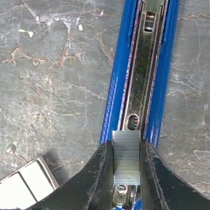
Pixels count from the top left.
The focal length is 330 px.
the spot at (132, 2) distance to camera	20 centimeters
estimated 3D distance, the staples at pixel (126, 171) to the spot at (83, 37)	10 centimeters
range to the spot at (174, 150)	21 centimeters
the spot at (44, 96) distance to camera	21 centimeters
